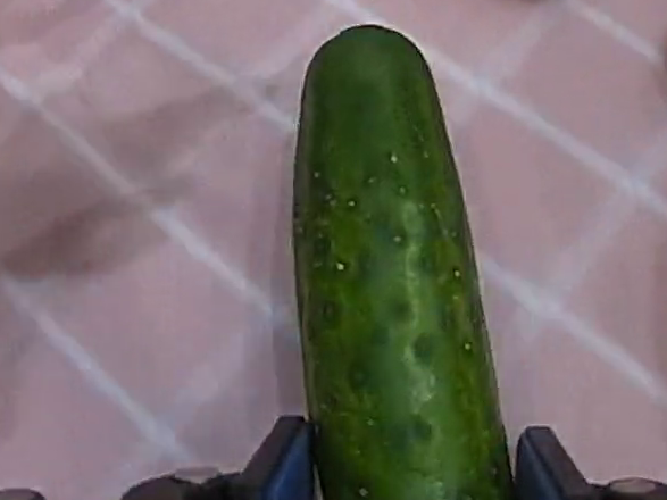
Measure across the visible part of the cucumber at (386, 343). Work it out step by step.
Actual span ≈ 3.0 cm
Edges: (303, 352), (487, 334)
Span in pixels = √((487 - 303)² + (352 - 334)²) = 185 px
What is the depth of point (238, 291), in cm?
19.5
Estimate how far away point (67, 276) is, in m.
0.20
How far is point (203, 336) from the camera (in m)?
0.19
